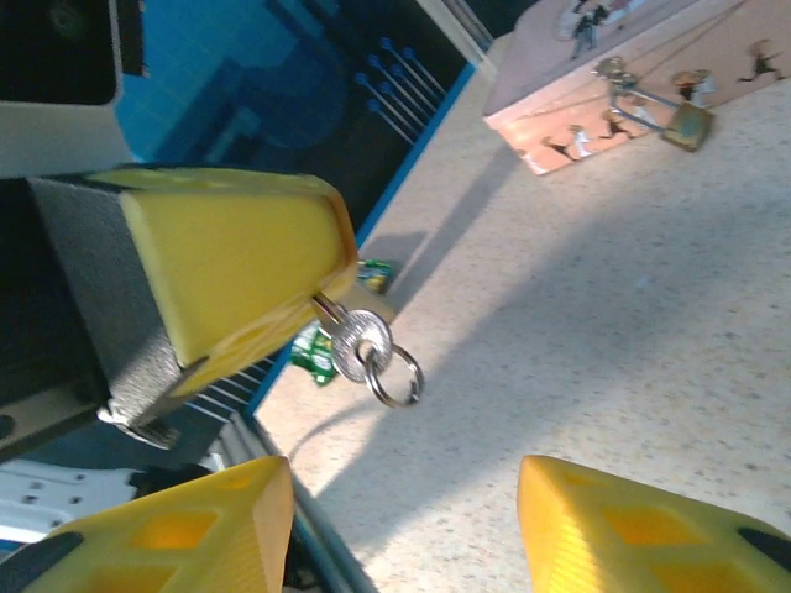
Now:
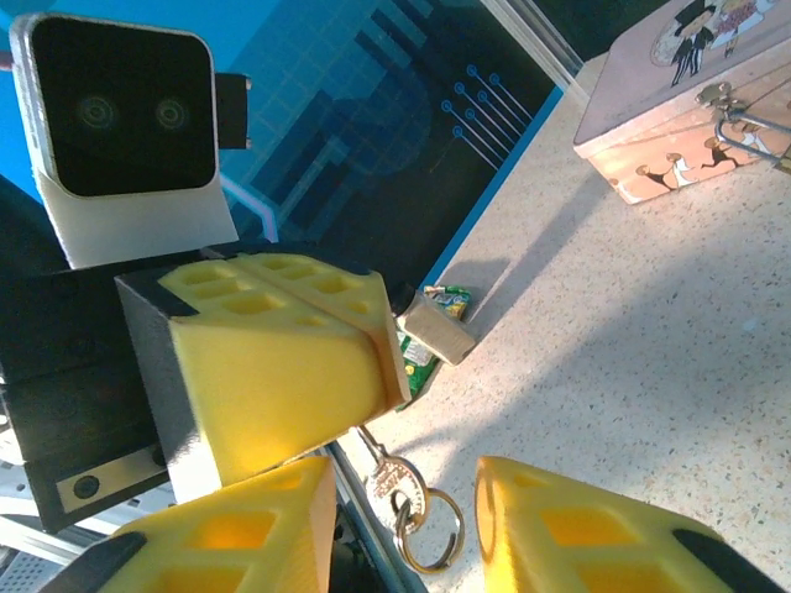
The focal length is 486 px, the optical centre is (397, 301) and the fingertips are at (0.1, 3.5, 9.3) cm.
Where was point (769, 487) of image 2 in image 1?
[656, 425]
